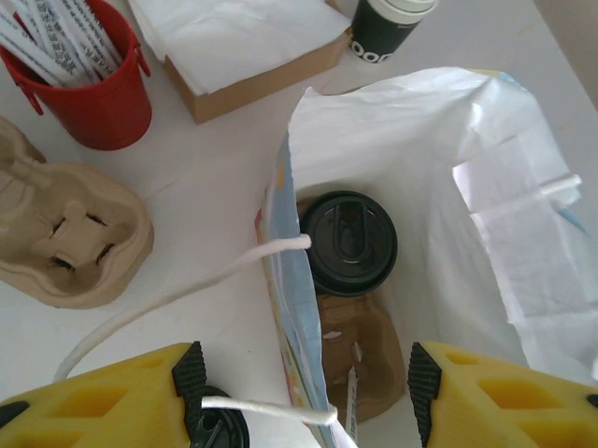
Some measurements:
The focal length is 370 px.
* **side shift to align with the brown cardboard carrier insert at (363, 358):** 0.063m right.
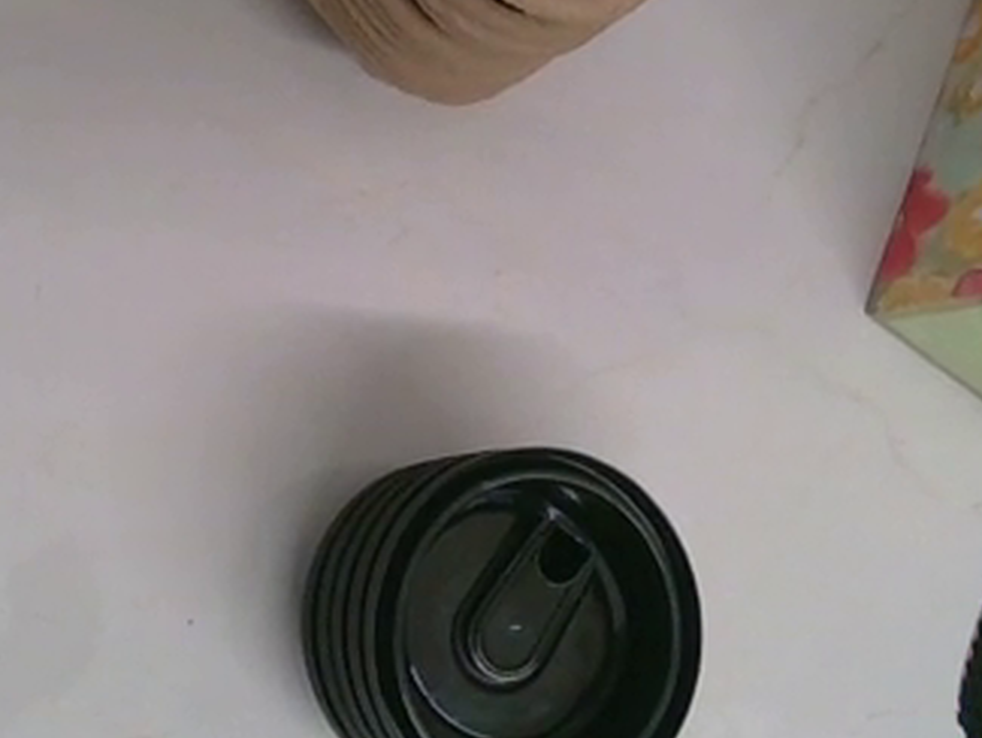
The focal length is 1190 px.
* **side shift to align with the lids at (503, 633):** 0.037m right.
